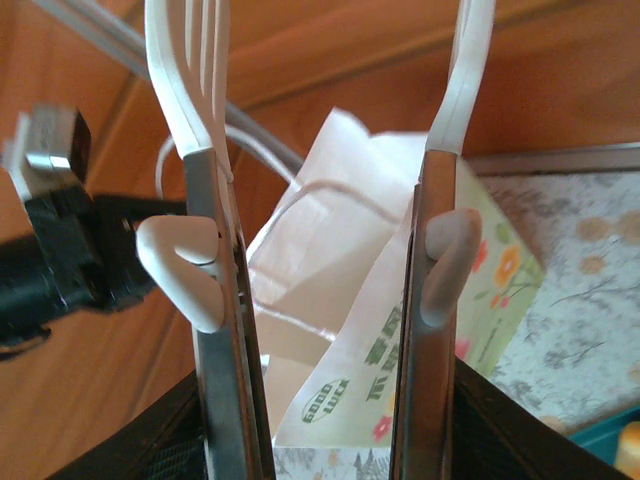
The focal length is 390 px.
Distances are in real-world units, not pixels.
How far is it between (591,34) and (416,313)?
0.378 m

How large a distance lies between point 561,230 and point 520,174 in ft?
0.315

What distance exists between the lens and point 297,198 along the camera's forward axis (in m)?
0.323

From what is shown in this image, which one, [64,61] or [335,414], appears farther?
[64,61]

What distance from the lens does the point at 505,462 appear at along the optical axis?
0.064 metres

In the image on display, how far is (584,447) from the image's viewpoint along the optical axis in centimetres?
32.9

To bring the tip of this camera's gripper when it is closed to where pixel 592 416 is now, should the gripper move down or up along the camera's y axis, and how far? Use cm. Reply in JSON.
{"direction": "down", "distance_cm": 11.9}

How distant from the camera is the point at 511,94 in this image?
417 millimetres

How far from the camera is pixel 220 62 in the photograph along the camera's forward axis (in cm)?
9.9

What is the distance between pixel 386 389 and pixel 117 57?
1.888ft

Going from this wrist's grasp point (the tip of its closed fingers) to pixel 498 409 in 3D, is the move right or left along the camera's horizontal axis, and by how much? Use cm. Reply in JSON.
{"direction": "right", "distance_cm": 2.9}

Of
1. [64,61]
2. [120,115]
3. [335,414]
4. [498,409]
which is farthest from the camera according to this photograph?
[120,115]

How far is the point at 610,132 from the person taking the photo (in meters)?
0.412

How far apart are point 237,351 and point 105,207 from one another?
8.00 inches

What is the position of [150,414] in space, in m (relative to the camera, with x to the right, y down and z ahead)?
(-0.030, 0.030, 0.068)

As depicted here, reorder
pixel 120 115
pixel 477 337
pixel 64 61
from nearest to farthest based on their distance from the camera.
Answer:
pixel 477 337 < pixel 64 61 < pixel 120 115

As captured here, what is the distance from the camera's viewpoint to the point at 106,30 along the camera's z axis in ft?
1.737

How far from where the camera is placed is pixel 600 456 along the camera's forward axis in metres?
0.321

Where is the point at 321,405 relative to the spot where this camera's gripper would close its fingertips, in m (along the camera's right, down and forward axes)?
(-0.002, 0.069, 0.147)

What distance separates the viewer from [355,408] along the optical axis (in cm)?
26.6

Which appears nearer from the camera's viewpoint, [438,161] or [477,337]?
[438,161]

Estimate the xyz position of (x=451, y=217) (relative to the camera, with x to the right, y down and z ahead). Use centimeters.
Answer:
(2.4, -0.5, 7.3)

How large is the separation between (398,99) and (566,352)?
0.343 metres

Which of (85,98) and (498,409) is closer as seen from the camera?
(498,409)

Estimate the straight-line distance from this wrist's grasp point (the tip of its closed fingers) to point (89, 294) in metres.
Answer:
0.171

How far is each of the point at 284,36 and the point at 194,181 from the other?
44.0 cm

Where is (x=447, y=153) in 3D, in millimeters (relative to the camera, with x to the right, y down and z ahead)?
(29, -20, 88)
